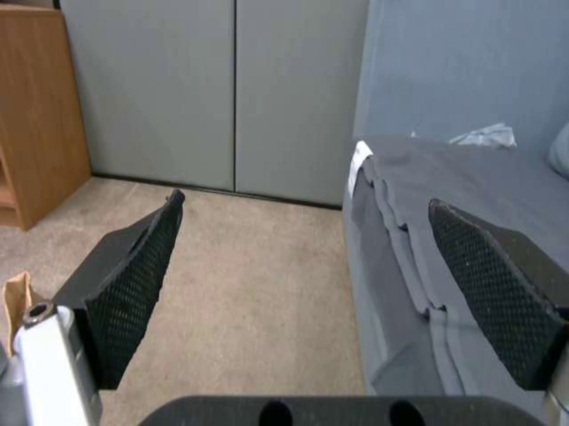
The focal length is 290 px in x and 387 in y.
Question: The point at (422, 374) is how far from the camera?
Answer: Close to 24.0 cm.

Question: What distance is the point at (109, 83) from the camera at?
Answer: The camera is 94.8 cm from the point at (109, 83).

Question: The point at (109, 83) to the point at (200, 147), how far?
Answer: Looks like 33.1 cm.

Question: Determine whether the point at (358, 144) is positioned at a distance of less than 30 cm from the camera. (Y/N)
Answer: N.

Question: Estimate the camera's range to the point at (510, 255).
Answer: That's 8.2 cm.

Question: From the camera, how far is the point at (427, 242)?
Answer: Maybe 32.5 cm.

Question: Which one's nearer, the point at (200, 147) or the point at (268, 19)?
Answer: It looks like the point at (268, 19) is nearer.

